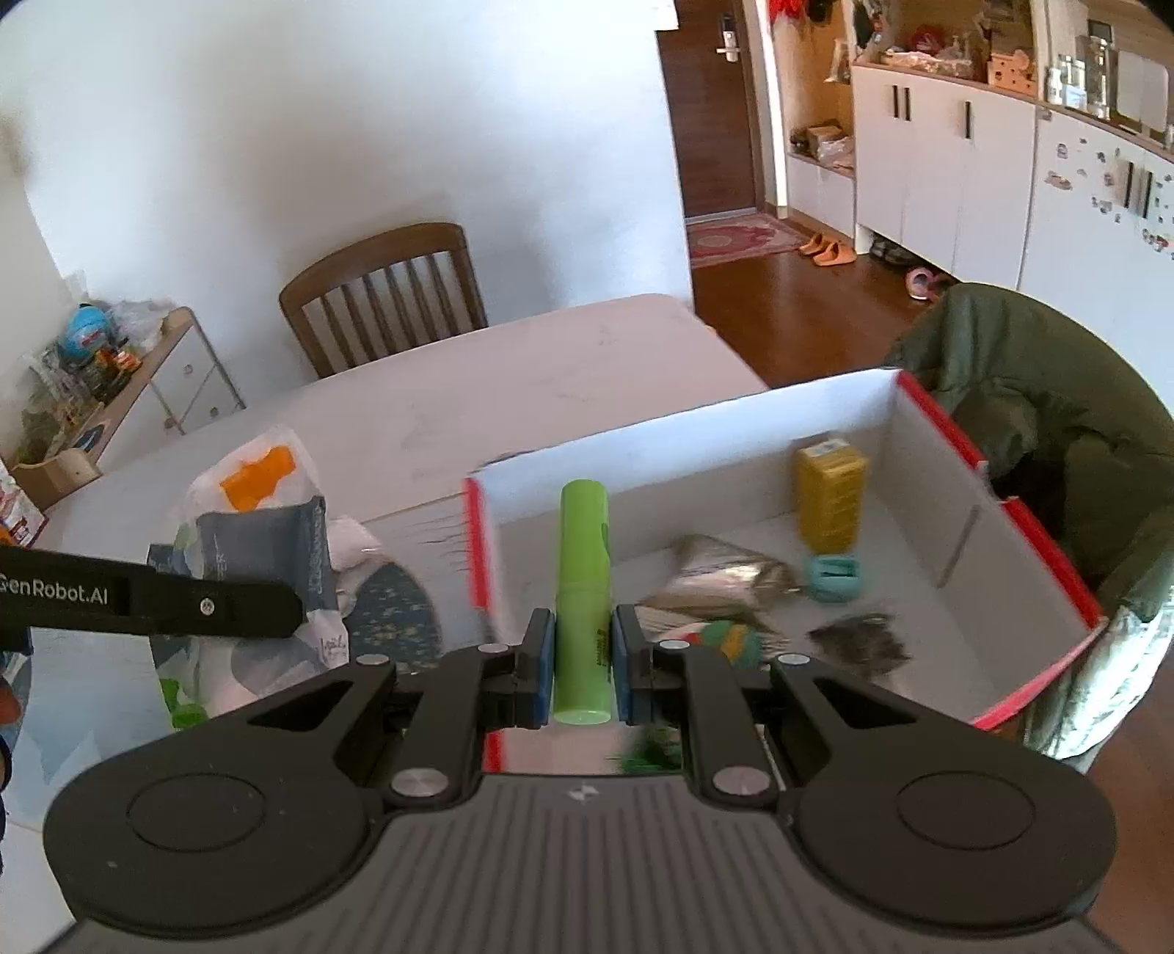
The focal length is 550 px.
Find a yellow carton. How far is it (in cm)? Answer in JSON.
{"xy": [831, 500], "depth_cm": 31.2}
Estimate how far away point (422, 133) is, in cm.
101.0
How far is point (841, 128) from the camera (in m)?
2.177
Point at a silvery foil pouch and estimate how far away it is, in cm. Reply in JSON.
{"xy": [723, 580], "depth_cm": 29.6}
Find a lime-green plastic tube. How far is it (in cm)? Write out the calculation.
Position in the image: (584, 595)
Opposite edges: (555, 603), (611, 601)
Size in the image = √((611 − 555)² + (603 − 601)²) = 56 px
True size ≈ 1.5 cm
Depth = focal length × true size ÷ size in the image = 550 × 1.5 ÷ 56 = 14.7 cm
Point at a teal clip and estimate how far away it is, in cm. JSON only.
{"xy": [833, 580], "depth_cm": 31.3}
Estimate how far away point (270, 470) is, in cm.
17.6
